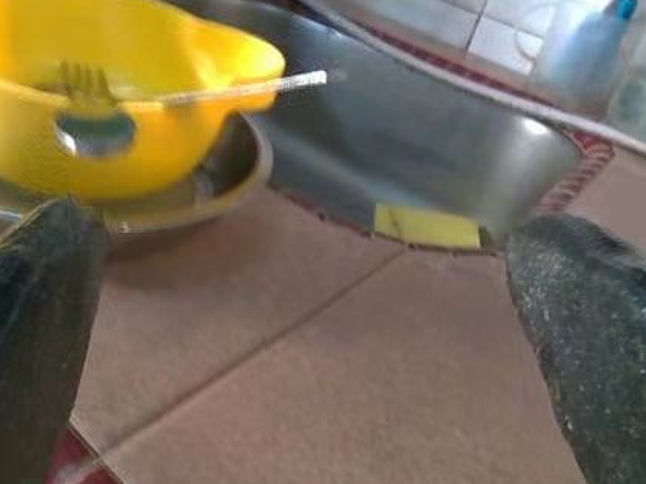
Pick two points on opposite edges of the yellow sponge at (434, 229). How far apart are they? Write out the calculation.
Actual span ~ 9.4 cm
Endpoints: (375, 217), (479, 238)
Apparent span = sqrt((479 - 375)**2 + (238 - 217)**2) = 106 px
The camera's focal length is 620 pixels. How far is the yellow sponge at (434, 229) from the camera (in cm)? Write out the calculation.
Depth = focal length * actual span / apparent span = 620 * 9.4 / 106 = 55.0 cm
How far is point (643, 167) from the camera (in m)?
0.445
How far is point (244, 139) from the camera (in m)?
0.250
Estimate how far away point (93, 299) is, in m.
0.094
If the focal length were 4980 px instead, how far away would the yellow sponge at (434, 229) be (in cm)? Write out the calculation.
Depth = focal length * actual span / apparent span = 4980 * 9.4 / 106 = 441.6 cm
